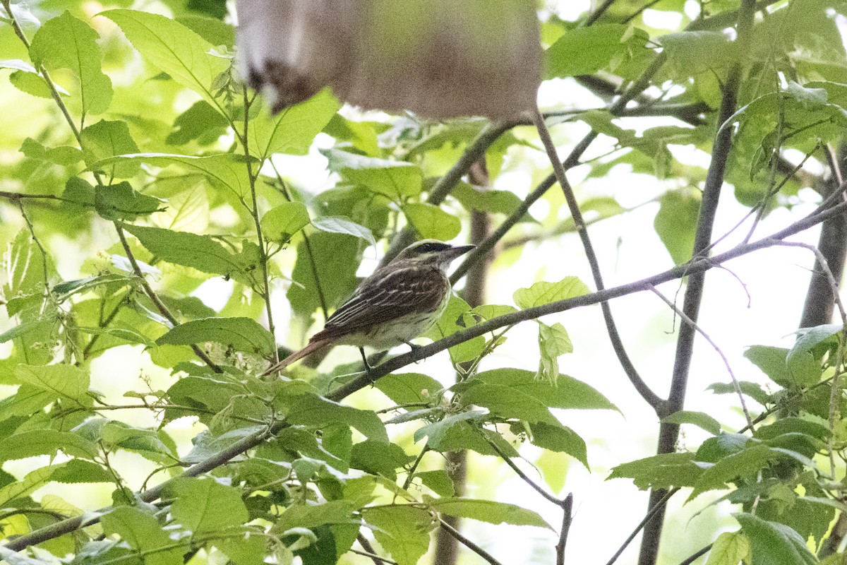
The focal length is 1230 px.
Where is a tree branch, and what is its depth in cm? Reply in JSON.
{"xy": [593, 266], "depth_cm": 94.1}
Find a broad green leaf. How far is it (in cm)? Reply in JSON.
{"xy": [199, 165], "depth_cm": 86.4}
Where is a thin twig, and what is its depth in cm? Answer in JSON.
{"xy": [258, 226], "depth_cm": 86.6}
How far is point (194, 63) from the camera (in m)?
0.849
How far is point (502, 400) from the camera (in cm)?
81.7
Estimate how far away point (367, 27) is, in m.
0.523
